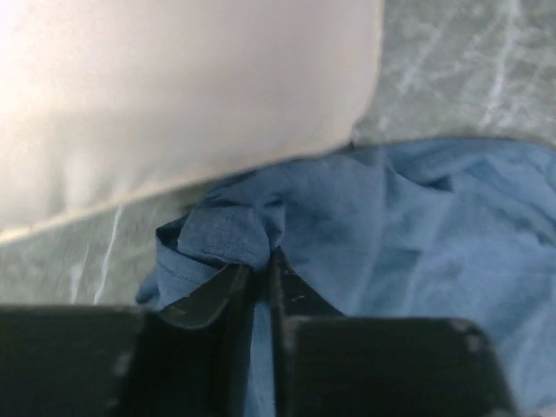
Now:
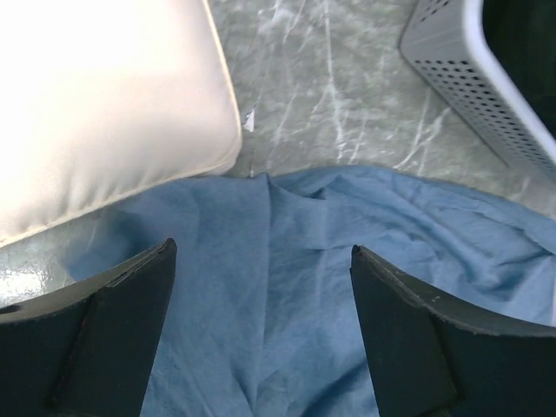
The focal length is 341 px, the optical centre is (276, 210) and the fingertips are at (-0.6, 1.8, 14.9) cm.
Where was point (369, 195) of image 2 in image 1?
[514, 189]
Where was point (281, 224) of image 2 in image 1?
[384, 218]
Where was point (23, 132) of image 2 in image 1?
out of view
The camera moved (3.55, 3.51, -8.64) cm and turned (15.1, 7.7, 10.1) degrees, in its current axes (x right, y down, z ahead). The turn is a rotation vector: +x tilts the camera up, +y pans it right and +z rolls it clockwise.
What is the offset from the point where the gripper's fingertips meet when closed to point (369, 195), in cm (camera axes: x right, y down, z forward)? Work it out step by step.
In image 1: (514, 189)
Lens distortion: small
With the camera's turn undone = (514, 189) rotated by (-15.1, -7.7, -10.1) degrees = (453, 243)
Parallax in x = 453 - 369 = 84 px
Pixels from centre = 453 - 276 = 177 px
Depth = (focal length * move right - pixels from centre * move ahead) / parallax = (341 * 3.55 - 177 * (-8.64)) / 84 = (1210.55 - (-1529.28)) / 84 = 2739.83 / 84 = 32.6 cm
Right of the camera = (x - centre x) * depth / focal length = (369 - 276) * 32.6 / 341 = 8.9 cm
Down from the camera = (y - centre y) * depth / focal length = (195 - 210) * 32.6 / 341 = -1.4 cm
From the fingertips = (right, down, depth) - fingertips = (8.9, -1.4, 32.6) - (-0.6, 1.8, 14.9) = (9.5, -3.2, 17.7) cm
Would the fingertips close on that exact spot? no
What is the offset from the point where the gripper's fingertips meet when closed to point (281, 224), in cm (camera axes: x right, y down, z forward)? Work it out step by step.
In image 1: (384, 218)
Lens distortion: small
With the camera's turn undone = (384, 218) rotated by (-15.1, -7.7, -10.1) degrees = (346, 293)
Parallax in y = 293 - 224 = 69 px
Pixels from centre = 293 - 210 = 83 px
Depth = (focal length * move down - pixels from centre * move ahead) / parallax = (341 * 3.51 - 83 * (-8.64)) / 69 = (1196.91 - (-717.12)) / 69 = 1914.03 / 69 = 27.7 cm
Right of the camera = (x - centre x) * depth / focal length = (281 - 276) * 27.7 / 341 = 0.4 cm
Down from the camera = (y - centre y) * depth / focal length = (224 - 210) * 27.7 / 341 = 1.1 cm
From the fingertips = (right, down, depth) - fingertips = (0.4, 1.1, 27.7) - (-0.6, 1.8, 14.9) = (1.0, -0.7, 12.8) cm
Would the fingertips close on that exact spot? no
